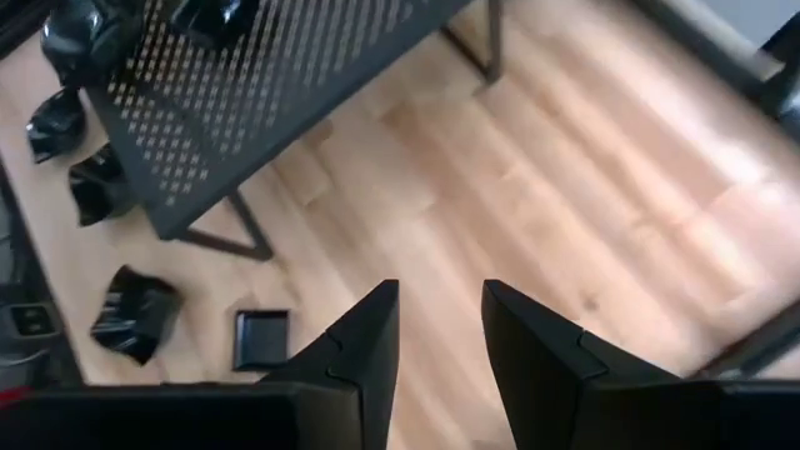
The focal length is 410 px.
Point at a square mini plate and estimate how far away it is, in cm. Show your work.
Location: (263, 325)
Endpoints: (260, 310), (260, 370)
Apparent size = 370 - 310 = 60 px
True size ≈ 6.0 cm
Distance from the camera = focal length * true size / apparent size = 410 * 6.0 / 60 = 41.0 cm
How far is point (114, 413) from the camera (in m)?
0.04
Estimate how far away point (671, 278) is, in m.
0.35
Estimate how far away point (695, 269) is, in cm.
35.1
